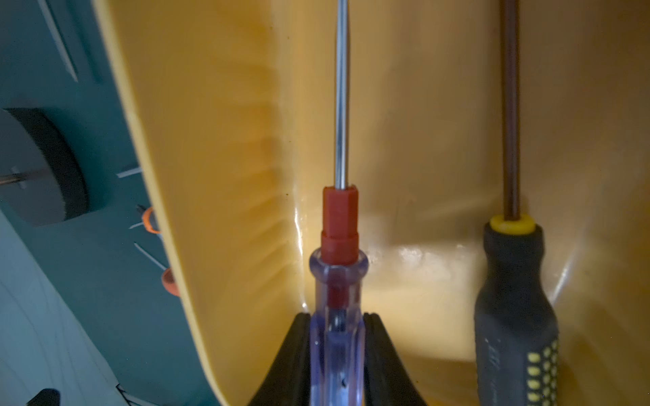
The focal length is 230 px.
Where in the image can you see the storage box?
[218, 141]

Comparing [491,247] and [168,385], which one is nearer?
[491,247]

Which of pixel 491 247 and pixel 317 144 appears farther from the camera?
pixel 317 144

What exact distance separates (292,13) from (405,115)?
0.065m

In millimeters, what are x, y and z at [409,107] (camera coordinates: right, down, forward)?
(36, -38, 98)

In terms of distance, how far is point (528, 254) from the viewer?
0.285 feet

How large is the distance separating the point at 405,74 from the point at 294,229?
0.099 meters

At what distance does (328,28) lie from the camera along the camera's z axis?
9.8 cm

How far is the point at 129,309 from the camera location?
0.323m

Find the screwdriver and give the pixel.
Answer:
(340, 218)

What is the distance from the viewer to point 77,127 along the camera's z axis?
0.720 ft

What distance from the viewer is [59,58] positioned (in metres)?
0.198

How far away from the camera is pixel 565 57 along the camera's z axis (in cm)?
7.6

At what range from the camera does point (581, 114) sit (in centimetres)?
7.9

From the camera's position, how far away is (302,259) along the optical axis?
6.01 inches

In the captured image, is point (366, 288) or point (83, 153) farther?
point (83, 153)

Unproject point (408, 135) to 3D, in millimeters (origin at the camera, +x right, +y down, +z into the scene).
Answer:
(37, -27, 103)

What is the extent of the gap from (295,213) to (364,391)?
89 mm

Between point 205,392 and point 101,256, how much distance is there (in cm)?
22.0
